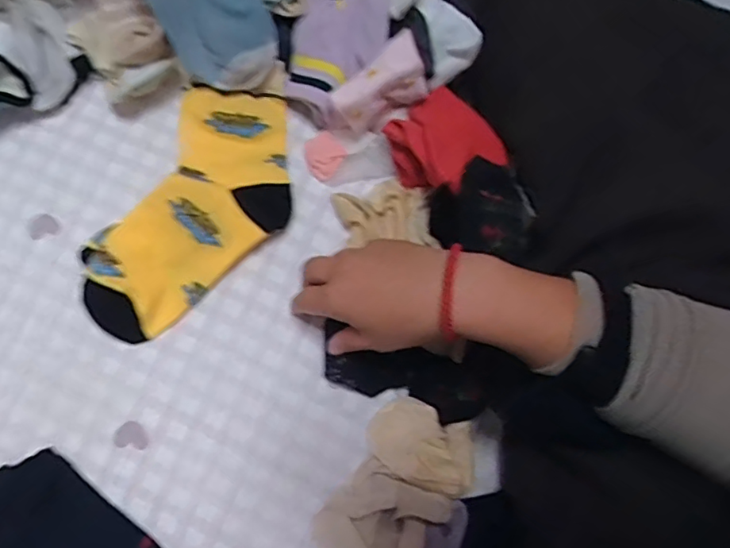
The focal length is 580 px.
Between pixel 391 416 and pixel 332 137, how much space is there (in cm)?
23.4

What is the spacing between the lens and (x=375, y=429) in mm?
452

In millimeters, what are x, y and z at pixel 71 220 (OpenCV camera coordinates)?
(-244, -45, 465)

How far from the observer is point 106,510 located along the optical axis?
0.42 m

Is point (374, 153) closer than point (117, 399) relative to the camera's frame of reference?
No

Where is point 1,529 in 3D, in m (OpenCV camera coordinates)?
(-0.263, 0.184, 0.402)

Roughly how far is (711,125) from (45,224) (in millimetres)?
557

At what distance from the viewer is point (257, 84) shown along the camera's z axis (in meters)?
0.47

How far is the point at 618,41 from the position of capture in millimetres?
513

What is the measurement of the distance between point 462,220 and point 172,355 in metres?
0.25

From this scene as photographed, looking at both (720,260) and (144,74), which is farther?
(144,74)

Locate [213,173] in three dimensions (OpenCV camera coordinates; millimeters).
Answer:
(-123, -81, 461)

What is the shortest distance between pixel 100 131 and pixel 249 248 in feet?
0.57

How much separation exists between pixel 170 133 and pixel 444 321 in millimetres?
293

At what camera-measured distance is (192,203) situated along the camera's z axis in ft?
1.45

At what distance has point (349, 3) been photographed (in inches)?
18.56

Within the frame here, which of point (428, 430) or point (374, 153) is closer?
point (428, 430)

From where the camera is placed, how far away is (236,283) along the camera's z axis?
18.31 inches

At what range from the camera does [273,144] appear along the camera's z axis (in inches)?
19.19

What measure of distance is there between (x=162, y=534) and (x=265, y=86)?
0.36 metres

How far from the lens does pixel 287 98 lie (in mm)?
489
